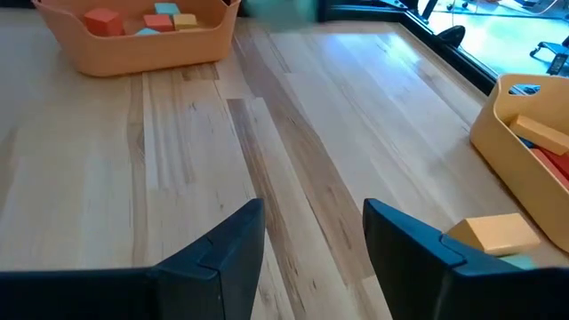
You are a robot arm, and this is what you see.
Which way would a fan aimed from the orange block at (158, 22) at the tan block at (500, 235) push the air, left or right as seen by the camera?
Right
If a depth cutoff kept only the closer of the orange block at (158, 22) and the tan block at (500, 235), would the orange block at (158, 22) be cut out?
Yes
In a horizontally mirrored copy of this shot, the tan block at (500, 235) sits on which side of the orange block at (158, 22), right or left?
Left
